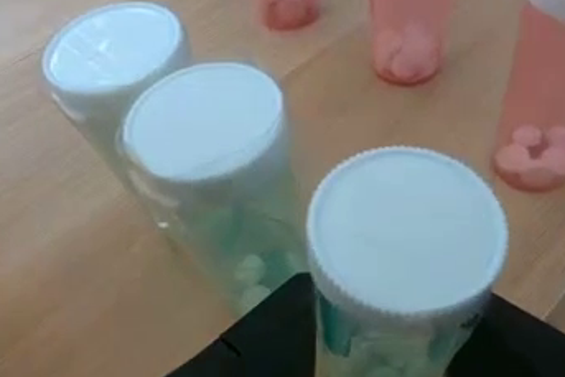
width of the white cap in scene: 2.6 cm.
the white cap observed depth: 7.1 cm.
